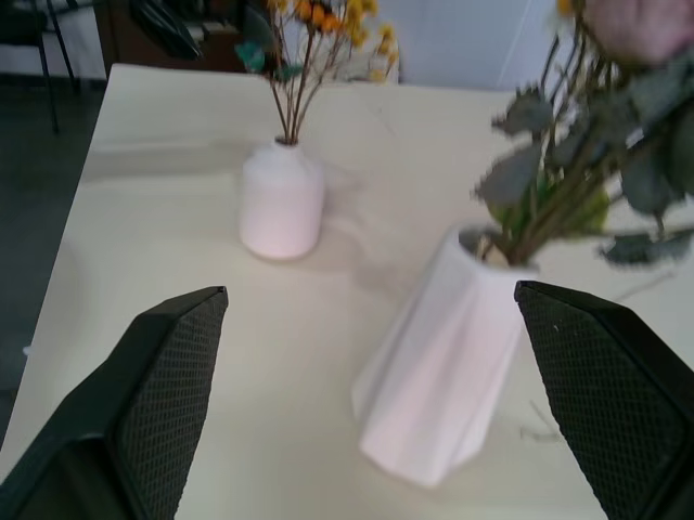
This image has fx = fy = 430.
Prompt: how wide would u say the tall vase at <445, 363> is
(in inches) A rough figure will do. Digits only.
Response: 2

